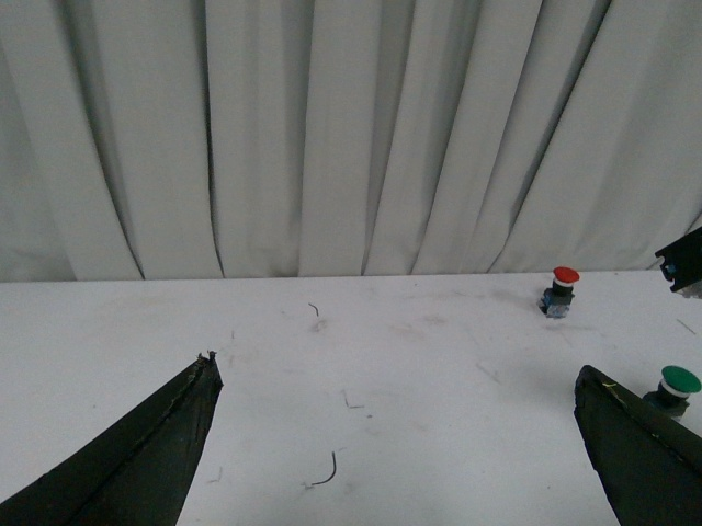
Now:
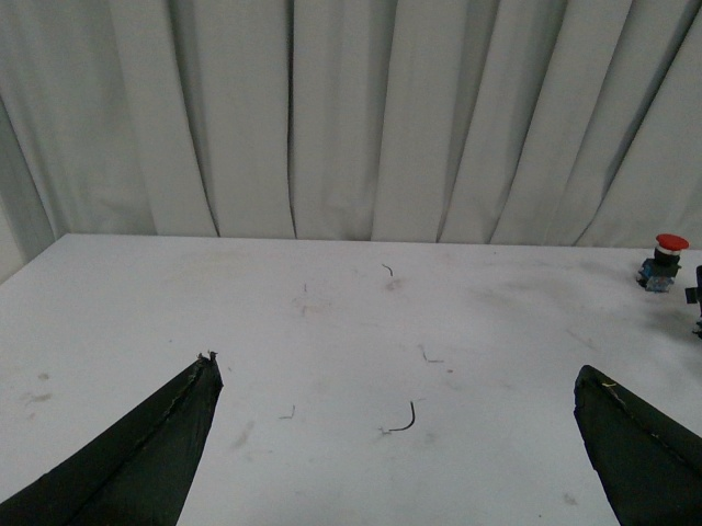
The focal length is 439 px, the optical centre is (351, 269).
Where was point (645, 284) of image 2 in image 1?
[546, 311]
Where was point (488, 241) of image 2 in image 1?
[410, 272]
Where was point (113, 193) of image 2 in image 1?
[24, 240]
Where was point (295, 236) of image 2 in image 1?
[222, 275]
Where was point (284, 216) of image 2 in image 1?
[210, 258]
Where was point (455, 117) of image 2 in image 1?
[372, 164]
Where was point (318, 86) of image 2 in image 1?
[236, 137]
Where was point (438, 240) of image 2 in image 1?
[362, 273]
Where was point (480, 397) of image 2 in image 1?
[397, 441]
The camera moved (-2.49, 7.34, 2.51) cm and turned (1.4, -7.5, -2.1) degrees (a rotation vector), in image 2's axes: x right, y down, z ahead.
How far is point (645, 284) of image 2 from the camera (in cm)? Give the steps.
Same point in image 1: (546, 311)
Lens distortion: small
Corrected for the turn = (546, 311) rotated by (-1.4, 7.5, 2.1) degrees = (618, 334)
Disparity in y = 334 - 284 = 50 px
Pixels from centre = 334 - 269 = 65 px
Depth = (focal length * move down - pixels from centre * move ahead) / disparity = (439 * 7.34 - 65 * 2.51) / 50 = (3222.26 - 163.15) / 50 = 3059.11 / 50 = 61.2 cm
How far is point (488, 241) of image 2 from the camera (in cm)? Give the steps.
Same point in image 1: (410, 272)
Lens distortion: small
Corrected for the turn = (410, 272) rotated by (-1.4, 7.5, 2.1) degrees = (470, 286)
Disparity in y = 286 - 241 = 45 px
Pixels from centre = 286 - 269 = 17 px
Depth = (focal length * move down - pixels from centre * move ahead) / disparity = (439 * 7.34 - 17 * 2.51) / 45 = (3222.26 - 42.67) / 45 = 3179.59 / 45 = 70.7 cm
